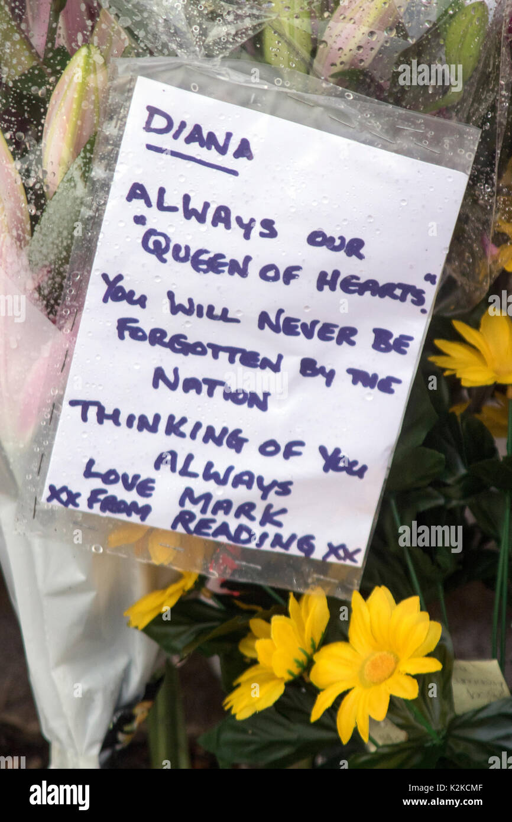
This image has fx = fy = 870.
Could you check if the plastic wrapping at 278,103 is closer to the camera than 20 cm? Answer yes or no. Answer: no
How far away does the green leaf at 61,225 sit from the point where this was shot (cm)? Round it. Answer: 43 cm
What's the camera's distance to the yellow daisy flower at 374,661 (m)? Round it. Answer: 0.43 m
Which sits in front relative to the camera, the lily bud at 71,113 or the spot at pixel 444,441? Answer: the lily bud at 71,113
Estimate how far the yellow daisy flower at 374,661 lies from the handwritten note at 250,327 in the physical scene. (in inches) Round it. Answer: 7 in
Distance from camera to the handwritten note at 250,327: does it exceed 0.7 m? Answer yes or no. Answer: no
